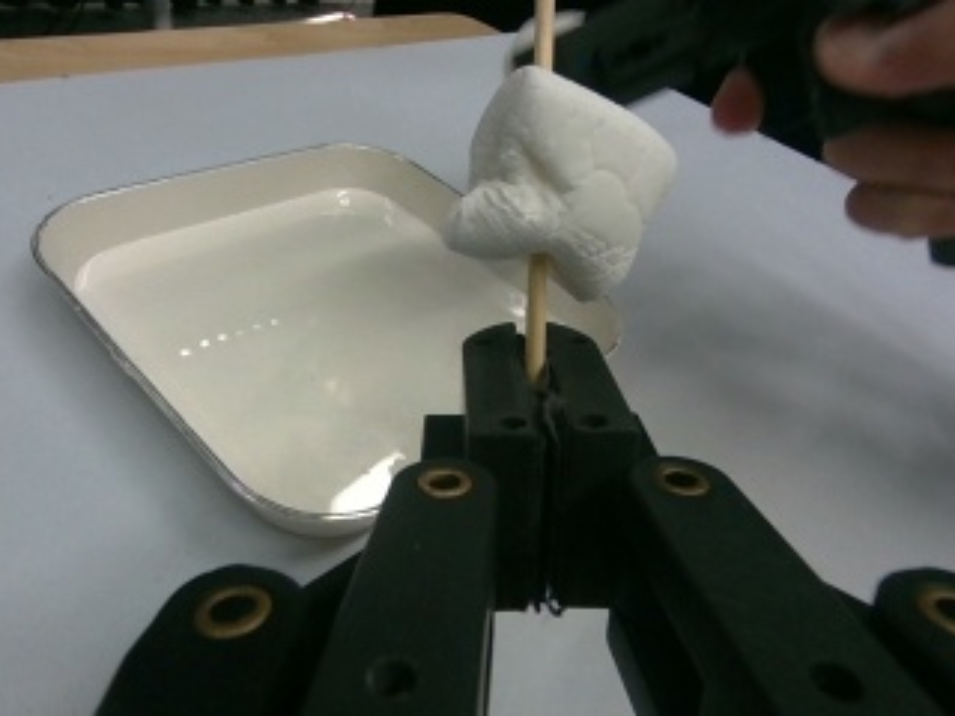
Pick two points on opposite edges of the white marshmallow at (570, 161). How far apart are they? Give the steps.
Actual size ≈ 2.6 cm
Endpoints: (524, 259), (601, 98)
Size in pixels = √((601 − 524)² + (259 − 98)²) = 178 px
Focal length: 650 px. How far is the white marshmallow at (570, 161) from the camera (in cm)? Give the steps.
Depth = focal length × actual size ÷ size in pixels = 650 × 2.6 ÷ 178 = 9.5 cm
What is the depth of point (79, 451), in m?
0.165
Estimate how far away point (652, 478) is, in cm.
7.3
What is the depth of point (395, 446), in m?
0.188
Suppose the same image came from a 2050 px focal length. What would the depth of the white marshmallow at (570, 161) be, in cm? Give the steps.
Depth = focal length × actual size ÷ size in pixels = 2050 × 2.6 ÷ 178 = 29.9 cm
